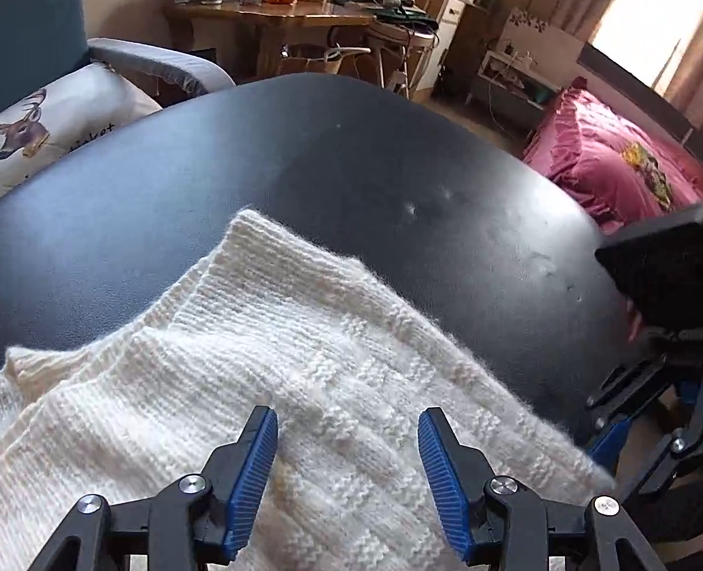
Compare the depth of the spot at pixel (583, 262) and the spot at pixel (612, 442); which is closer to the camera?
Between the spot at pixel (583, 262) and the spot at pixel (612, 442), the one that comes first in depth is the spot at pixel (612, 442).
Looking at this photo, what's the depth of the spot at pixel (417, 211)? In cm, please.
The spot at pixel (417, 211) appears at a camera distance of 30.9 centimeters.
Please give distance of the spot at pixel (395, 553) from the spot at pixel (612, 442). In cm, please.
The distance from the spot at pixel (395, 553) to the spot at pixel (612, 442) is 11.3 centimeters.
Work out how far the spot at pixel (518, 200) is from the camera's viewpoint. In cm, please.
Along the camera's viewing axis, the spot at pixel (518, 200) is 37.9 centimeters out.
I want to know how far the spot at pixel (222, 85) is from the camera. In cm, please.
Relative to the camera, the spot at pixel (222, 85) sits at a depth of 47.6 centimeters.
depth of the spot at pixel (395, 553)
In cm, please.
The distance from the camera to the spot at pixel (395, 553) is 10.3 centimeters.
What is the Euclidean distance between the spot at pixel (417, 211) and the spot at pixel (583, 262)? In cm, please.
Straight-line distance, the spot at pixel (417, 211) to the spot at pixel (583, 262): 20.3 centimeters.
Estimate how far from the lens the spot at pixel (156, 365) is. In cm, please.
The distance from the camera to the spot at pixel (156, 365) comes out to 13.8 centimeters.
